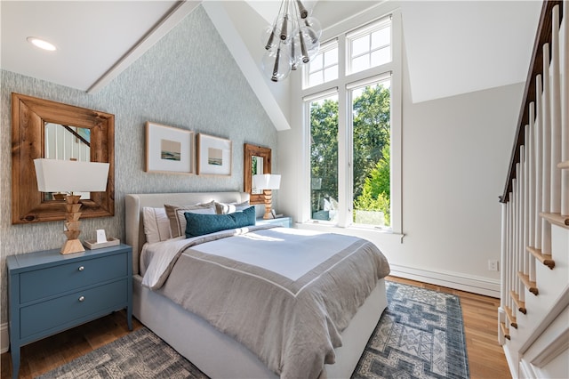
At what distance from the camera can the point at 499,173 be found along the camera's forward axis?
2607 mm

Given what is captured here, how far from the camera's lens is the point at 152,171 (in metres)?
2.57

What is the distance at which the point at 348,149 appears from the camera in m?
3.68

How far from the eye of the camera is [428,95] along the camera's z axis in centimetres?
292

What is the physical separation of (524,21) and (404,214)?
2.19 m

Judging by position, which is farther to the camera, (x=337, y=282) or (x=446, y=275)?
(x=446, y=275)

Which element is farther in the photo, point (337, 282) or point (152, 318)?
point (152, 318)

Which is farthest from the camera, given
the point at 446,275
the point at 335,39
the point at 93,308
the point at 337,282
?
the point at 335,39

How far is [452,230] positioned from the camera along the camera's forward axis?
2.86 metres

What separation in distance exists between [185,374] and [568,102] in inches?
92.7

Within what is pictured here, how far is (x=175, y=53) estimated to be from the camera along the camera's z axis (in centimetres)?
279

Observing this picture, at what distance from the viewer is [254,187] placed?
3934 millimetres

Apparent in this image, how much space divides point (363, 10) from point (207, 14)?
7.25 feet

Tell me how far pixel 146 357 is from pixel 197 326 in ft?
1.69

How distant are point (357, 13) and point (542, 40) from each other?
3.07m

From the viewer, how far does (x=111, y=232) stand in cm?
230

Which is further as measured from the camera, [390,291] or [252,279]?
[390,291]

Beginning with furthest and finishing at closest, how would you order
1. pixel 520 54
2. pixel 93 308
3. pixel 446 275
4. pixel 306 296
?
pixel 446 275
pixel 520 54
pixel 93 308
pixel 306 296

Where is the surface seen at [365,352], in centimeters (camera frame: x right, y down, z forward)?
(59, 119, 171)

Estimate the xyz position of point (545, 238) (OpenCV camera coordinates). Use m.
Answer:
(1.22, 0.23, 1.09)

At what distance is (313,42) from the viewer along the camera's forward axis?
1.94 m

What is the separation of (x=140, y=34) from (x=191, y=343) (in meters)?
2.08

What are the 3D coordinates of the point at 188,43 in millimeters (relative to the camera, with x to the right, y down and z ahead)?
(-1198, -1816, 2908)
